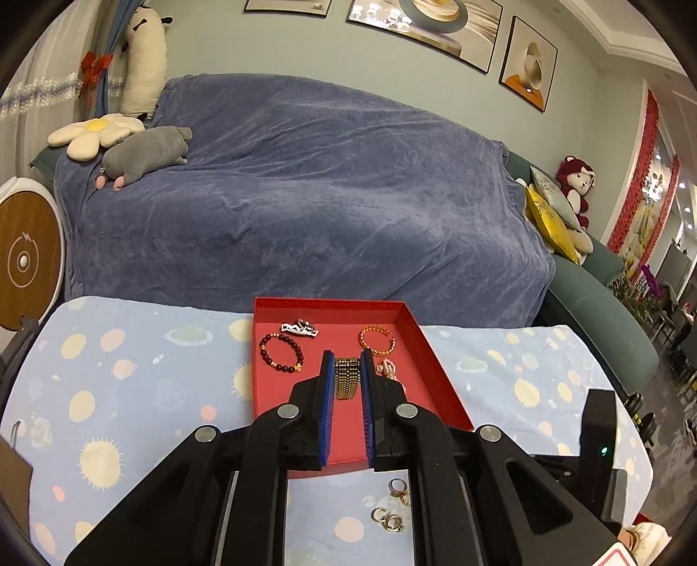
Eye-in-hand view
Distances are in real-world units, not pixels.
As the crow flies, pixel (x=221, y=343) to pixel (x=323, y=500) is 24.2 cm.
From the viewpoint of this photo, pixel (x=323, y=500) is 21.3 cm away.
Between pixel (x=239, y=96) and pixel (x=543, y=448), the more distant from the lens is pixel (x=239, y=96).
